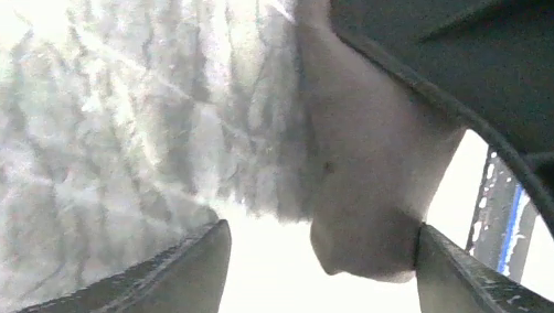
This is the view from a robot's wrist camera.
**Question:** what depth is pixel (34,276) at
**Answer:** 12.0 cm

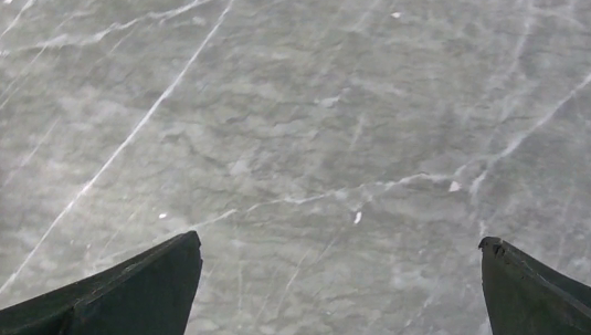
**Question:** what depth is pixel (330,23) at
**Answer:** 35.2 cm

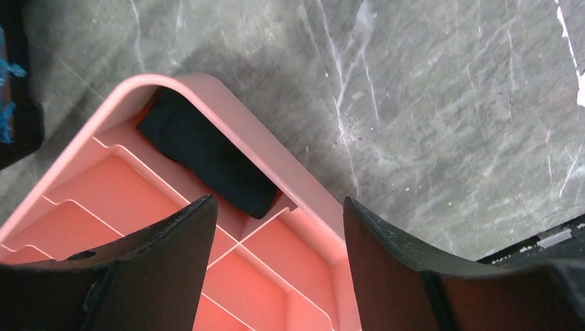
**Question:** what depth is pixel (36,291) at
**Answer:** 4.7 cm

